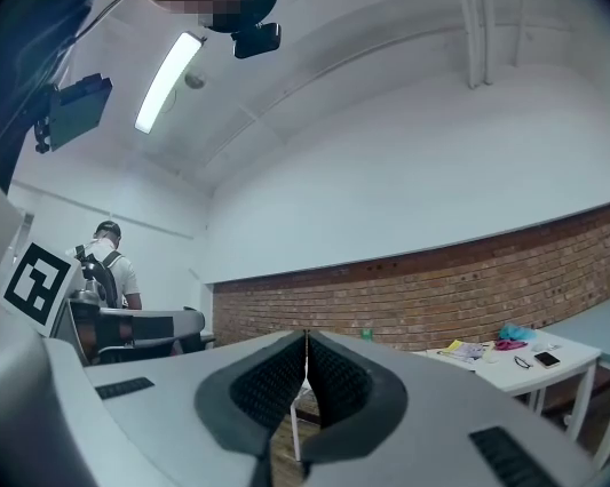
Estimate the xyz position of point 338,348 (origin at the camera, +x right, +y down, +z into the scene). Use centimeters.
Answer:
(1.8, 5.7, 8.5)

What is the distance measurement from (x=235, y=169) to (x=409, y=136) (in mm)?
2385

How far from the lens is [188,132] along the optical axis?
181.4 cm

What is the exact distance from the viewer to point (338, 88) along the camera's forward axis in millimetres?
1415

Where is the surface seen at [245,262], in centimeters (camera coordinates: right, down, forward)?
(-66.2, 20.9, 185.7)

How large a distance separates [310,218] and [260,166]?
1.262m

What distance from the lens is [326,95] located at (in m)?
1.496

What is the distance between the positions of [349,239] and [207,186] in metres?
2.786

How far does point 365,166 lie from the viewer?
51.53 inches

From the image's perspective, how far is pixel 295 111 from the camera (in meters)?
1.681

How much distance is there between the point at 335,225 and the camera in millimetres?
1336

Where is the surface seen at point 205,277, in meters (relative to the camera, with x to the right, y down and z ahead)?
(-1.458, 0.489, 2.305)

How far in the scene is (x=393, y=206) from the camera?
1113 millimetres

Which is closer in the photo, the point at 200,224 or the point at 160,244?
the point at 160,244

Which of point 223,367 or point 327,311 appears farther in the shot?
point 327,311

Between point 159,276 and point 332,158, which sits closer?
point 332,158

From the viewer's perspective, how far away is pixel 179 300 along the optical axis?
6.455 feet

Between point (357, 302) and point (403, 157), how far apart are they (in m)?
1.173

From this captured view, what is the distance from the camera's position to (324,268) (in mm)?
1461

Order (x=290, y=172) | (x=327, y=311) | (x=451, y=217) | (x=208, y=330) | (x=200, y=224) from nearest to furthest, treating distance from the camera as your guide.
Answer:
(x=451, y=217), (x=327, y=311), (x=290, y=172), (x=208, y=330), (x=200, y=224)

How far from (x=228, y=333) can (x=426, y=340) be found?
2.154 meters

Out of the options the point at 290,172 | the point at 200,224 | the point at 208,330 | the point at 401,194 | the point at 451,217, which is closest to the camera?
the point at 451,217

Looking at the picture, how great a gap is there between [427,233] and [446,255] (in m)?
0.226
